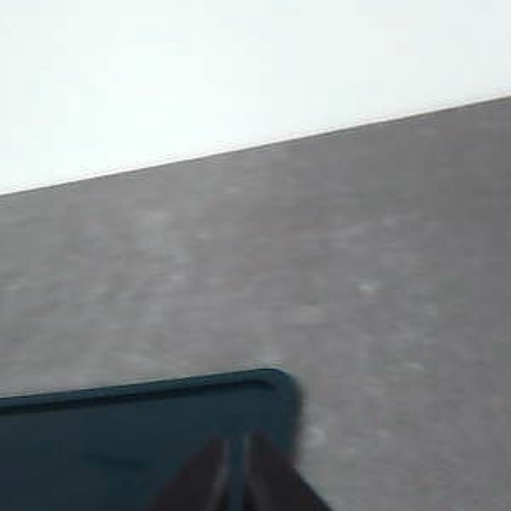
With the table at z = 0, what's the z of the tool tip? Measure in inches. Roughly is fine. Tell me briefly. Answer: I'd estimate 8 inches.
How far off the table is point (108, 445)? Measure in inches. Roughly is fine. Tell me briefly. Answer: Its height is 0 inches.
